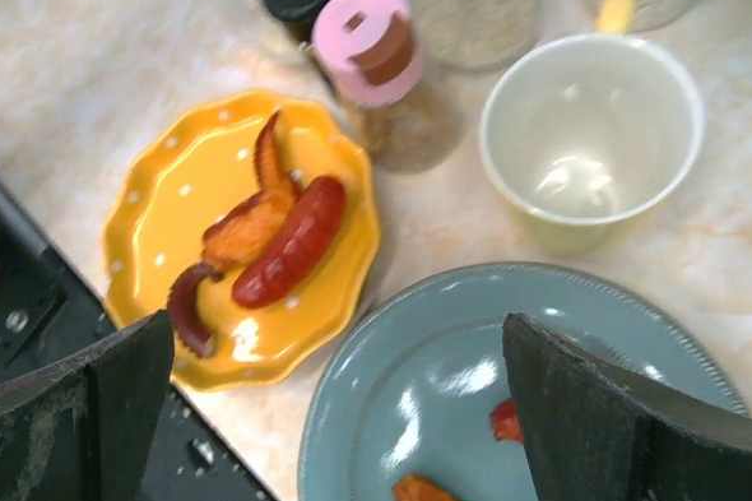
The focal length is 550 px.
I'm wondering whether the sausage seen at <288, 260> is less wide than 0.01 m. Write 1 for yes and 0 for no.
0
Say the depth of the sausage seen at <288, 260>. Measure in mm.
About 317 mm from the camera.
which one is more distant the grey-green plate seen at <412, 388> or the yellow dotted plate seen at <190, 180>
The yellow dotted plate, I'd say.
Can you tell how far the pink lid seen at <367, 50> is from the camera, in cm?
That's 24.8 cm.
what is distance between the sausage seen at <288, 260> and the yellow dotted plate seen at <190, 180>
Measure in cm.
Looks like 11.4 cm.
